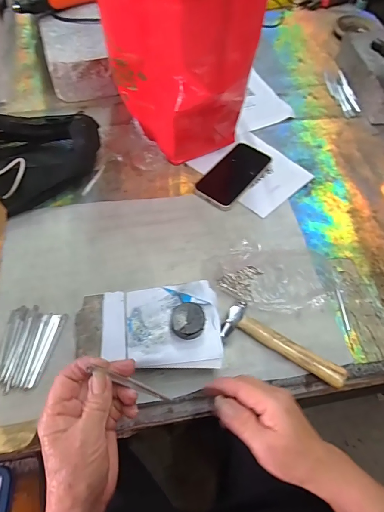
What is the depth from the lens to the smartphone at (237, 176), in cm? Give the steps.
Edges: (258, 150), (208, 200)
Physical size across the view ≈ 12.3 cm
Size in the image = √((258 − 208)² + (200 − 150)²) = 71 px
Focal length ≈ 340 px
Depth = focal length × physical size ÷ size in the image = 340 × 12.3 ÷ 71 = 58.9 cm
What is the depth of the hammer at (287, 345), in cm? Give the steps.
Edges: (224, 320), (347, 374)
Physical size across the view ≈ 17.0 cm
Size in the image = √((347 − 224)² + (374 − 320)²) = 134 px
Depth = focal length × physical size ÷ size in the image = 340 × 17.0 ÷ 134 = 43.1 cm
